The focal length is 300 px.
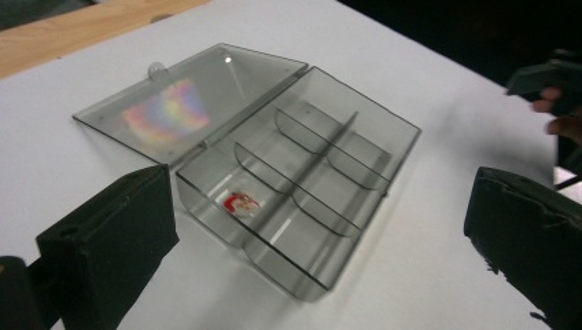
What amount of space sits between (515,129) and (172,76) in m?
0.43

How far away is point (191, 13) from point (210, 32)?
47 mm

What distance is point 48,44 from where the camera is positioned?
1.069 ft

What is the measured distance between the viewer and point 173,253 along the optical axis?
207 millimetres

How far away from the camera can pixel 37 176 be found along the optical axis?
218 millimetres

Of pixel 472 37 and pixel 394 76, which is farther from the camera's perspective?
pixel 472 37

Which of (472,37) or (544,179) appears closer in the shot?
(544,179)

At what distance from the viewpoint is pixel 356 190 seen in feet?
0.90

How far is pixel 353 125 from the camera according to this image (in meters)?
0.32

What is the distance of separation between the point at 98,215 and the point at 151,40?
0.34m

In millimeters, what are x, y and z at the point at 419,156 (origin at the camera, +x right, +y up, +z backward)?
(139, 10, -322)

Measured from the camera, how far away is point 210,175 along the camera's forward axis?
0.783 ft

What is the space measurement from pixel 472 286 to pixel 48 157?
1.158ft

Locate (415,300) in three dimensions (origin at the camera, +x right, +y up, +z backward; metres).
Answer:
(0.095, -0.103, -0.226)

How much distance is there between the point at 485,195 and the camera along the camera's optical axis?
0.08 meters

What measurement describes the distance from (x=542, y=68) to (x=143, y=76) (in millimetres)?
379

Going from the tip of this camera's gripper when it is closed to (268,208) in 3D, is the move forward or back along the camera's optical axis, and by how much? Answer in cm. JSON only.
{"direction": "forward", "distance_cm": 12.6}

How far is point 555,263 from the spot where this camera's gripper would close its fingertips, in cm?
7.0

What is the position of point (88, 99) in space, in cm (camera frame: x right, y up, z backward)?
(-18.5, 6.0, -27.0)

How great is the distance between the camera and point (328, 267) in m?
0.23

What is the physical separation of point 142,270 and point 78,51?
0.33 metres

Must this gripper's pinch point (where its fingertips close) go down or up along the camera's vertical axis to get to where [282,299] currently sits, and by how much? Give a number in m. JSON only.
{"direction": "down", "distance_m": 0.085}

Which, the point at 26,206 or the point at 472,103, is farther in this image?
the point at 472,103

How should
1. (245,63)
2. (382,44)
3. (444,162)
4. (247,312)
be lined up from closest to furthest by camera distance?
(247,312)
(444,162)
(245,63)
(382,44)

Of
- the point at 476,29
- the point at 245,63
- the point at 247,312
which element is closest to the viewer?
the point at 247,312

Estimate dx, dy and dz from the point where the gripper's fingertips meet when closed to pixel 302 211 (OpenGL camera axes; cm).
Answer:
(0.0, -3.0, -13.4)

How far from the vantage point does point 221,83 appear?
322 mm
